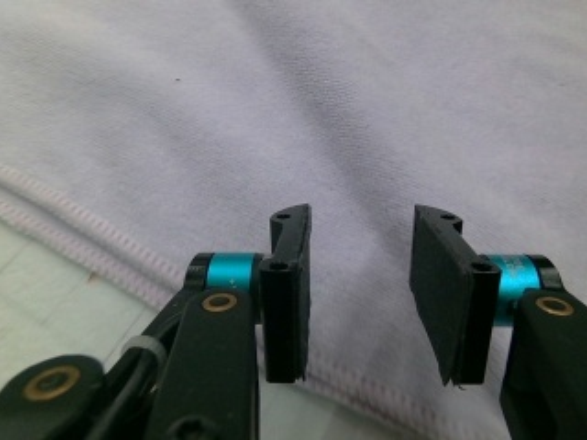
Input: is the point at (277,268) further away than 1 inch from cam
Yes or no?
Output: yes
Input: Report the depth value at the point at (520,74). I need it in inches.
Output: 6.7 inches
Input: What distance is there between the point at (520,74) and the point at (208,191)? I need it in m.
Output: 0.145 metres
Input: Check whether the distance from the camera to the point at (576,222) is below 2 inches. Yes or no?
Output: no
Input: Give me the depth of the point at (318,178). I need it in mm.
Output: 140 millimetres
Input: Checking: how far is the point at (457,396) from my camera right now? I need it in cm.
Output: 9.6 centimetres
